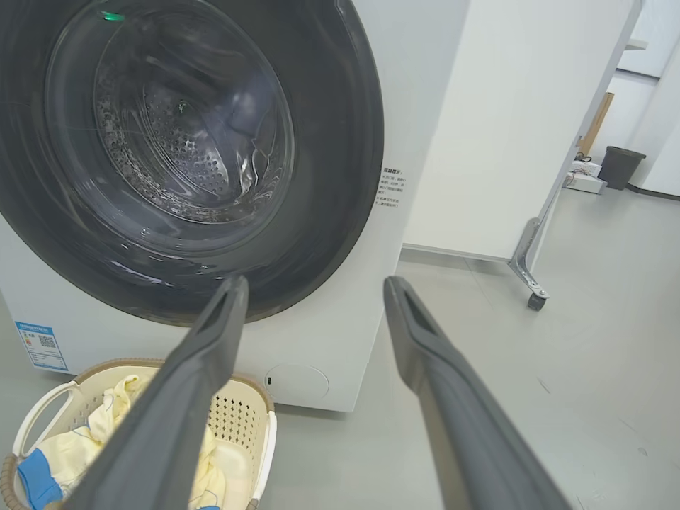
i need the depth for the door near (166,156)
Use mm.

436 mm

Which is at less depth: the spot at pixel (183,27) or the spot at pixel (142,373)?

the spot at pixel (183,27)

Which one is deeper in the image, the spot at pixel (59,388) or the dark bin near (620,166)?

the dark bin near (620,166)

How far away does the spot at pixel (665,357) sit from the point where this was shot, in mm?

997 mm

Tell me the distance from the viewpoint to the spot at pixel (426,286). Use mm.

1101 mm

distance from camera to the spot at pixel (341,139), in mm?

351 mm

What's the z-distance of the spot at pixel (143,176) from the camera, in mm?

441 mm

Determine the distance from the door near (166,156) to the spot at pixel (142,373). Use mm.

311 mm

